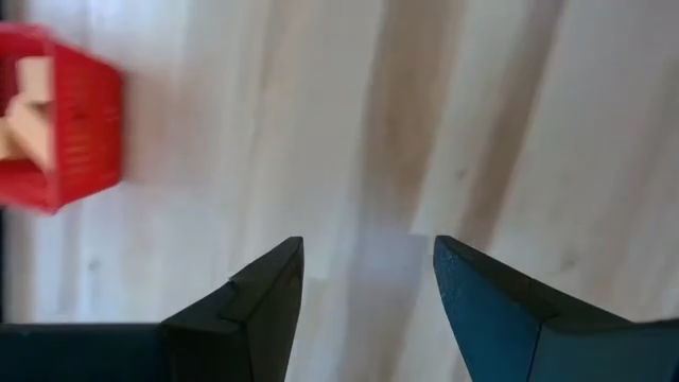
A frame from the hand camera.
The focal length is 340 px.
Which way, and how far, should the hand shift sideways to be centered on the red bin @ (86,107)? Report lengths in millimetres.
left by 181

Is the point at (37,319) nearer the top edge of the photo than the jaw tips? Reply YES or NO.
NO.

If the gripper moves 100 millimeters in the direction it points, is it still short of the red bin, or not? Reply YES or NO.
YES.

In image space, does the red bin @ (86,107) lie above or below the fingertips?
Above.

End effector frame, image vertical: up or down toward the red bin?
up

